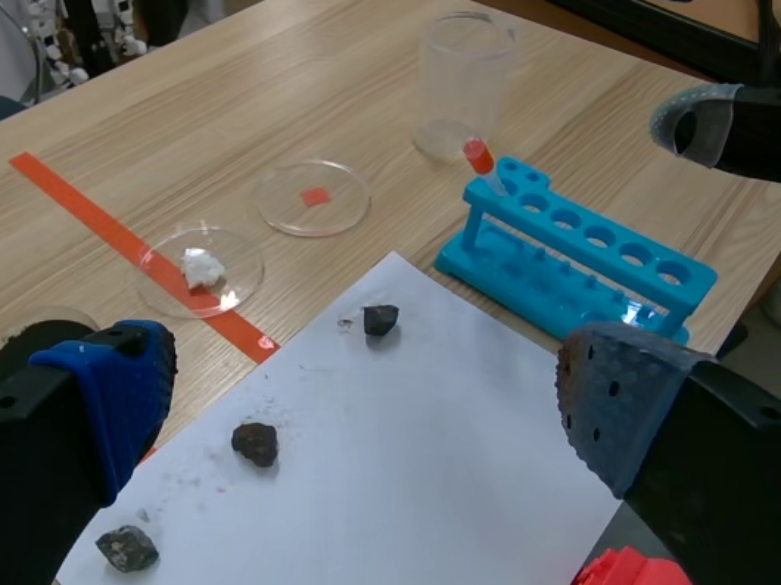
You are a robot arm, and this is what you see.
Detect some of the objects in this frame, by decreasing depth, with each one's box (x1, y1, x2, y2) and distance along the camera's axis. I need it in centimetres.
1. clear petri dish: [252, 159, 371, 237]; 47.1 cm
2. clear plastic beaker: [414, 12, 517, 161]; 42.4 cm
3. clear petri dish: [136, 224, 264, 318]; 41.3 cm
4. blue test tube rack: [435, 158, 718, 343]; 40.6 cm
5. white lump: [181, 248, 225, 290]; 40.4 cm
6. orange tape strip: [10, 153, 279, 364]; 39.0 cm
7. dark rock: [364, 305, 399, 337]; 37.1 cm
8. dark rock: [231, 423, 279, 469]; 31.9 cm
9. test tube with red cap: [463, 137, 508, 196]; 31.6 cm
10. dark rock: [96, 525, 159, 573]; 28.0 cm

